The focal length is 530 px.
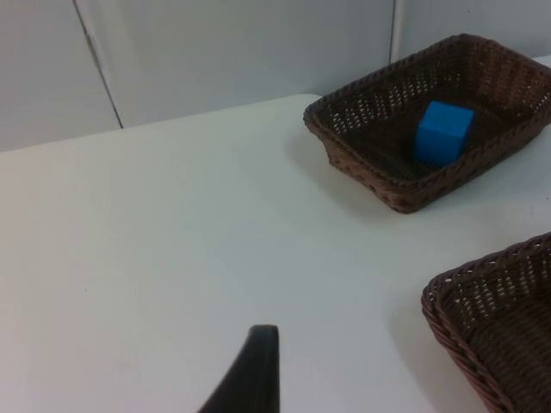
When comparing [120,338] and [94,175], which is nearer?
[120,338]

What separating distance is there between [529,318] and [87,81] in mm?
581

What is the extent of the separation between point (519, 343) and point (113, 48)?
0.561 m

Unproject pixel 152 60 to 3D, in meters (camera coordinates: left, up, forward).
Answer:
(0.163, 0.202, 0.686)

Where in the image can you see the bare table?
(172, 241)

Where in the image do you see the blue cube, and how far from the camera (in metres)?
[443,133], 0.584 metres

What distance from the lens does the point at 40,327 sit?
1.744ft

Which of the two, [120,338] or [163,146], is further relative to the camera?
[163,146]

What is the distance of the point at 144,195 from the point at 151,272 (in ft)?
0.409

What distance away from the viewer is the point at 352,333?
499 mm

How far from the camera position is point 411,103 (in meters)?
0.703

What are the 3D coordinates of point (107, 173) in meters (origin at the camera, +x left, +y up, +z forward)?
(0.223, 0.056, 0.689)

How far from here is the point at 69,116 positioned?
718mm

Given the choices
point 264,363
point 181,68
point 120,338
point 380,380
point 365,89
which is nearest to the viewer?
point 264,363

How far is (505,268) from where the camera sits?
0.471m

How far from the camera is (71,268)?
0.582 meters

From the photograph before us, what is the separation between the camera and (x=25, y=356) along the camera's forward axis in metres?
0.510

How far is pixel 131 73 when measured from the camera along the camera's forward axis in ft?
2.272

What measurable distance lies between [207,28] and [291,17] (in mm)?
110
